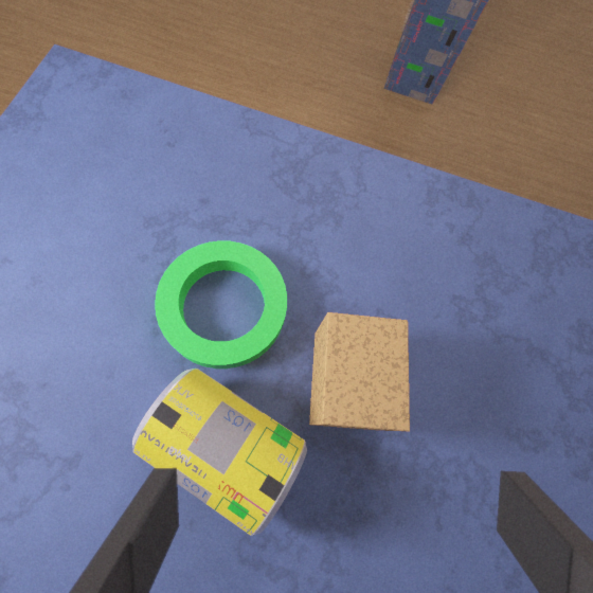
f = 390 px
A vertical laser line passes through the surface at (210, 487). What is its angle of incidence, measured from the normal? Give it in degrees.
38
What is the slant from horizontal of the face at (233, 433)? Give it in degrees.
22
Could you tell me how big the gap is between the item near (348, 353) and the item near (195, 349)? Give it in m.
0.031
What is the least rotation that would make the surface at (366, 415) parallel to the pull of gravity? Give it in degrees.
90
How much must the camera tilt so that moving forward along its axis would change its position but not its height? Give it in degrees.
71
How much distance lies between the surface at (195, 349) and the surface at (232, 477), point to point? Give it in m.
0.112
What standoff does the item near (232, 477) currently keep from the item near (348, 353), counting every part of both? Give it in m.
0.014
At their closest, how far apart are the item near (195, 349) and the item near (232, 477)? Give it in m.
0.009
